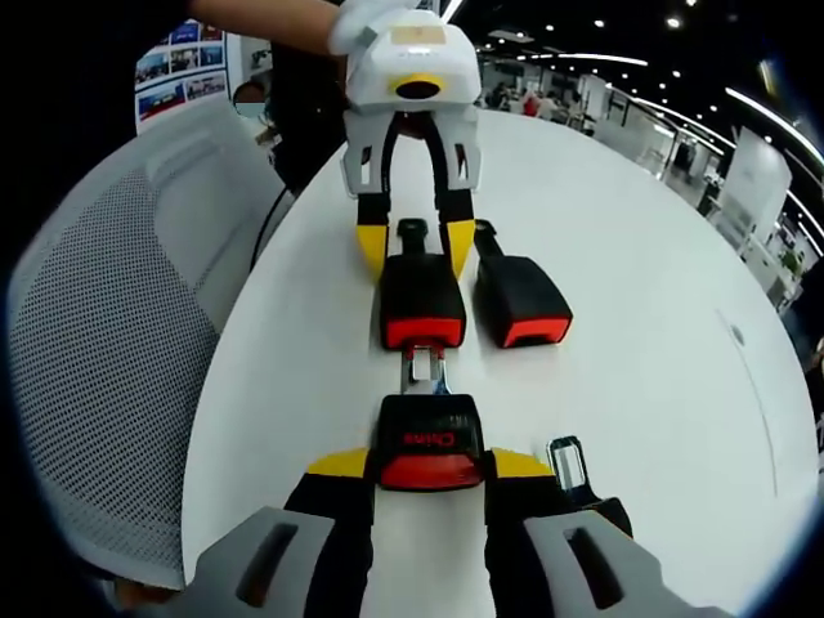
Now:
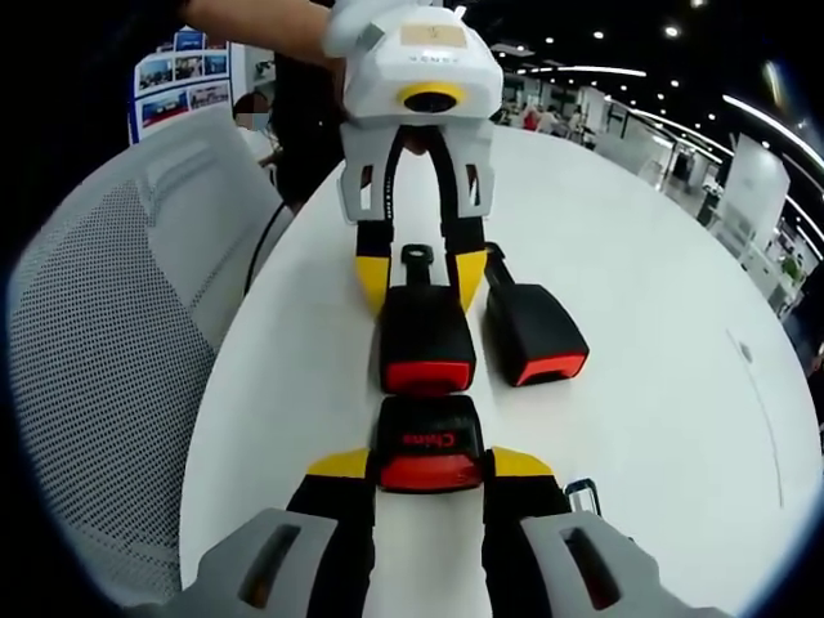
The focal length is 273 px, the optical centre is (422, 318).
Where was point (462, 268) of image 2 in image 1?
[453, 235]
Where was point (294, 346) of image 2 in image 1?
[297, 314]
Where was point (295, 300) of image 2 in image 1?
[298, 273]
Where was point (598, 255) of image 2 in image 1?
[588, 234]
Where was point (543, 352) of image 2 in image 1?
[529, 314]
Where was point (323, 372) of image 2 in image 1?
[325, 336]
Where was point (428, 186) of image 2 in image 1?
[423, 169]
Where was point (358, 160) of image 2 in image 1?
[359, 142]
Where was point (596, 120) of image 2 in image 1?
[597, 107]
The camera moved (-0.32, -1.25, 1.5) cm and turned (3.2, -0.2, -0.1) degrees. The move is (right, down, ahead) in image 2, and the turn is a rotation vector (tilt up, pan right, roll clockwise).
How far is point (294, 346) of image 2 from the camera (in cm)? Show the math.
Match in image 1: (297, 314)
Lens distortion: too large to triangulate
Depth by eye ~ 17.6 cm
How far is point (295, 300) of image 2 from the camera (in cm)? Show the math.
Match in image 1: (298, 273)
Lens distortion: too large to triangulate
Depth by eye ~ 20.7 cm
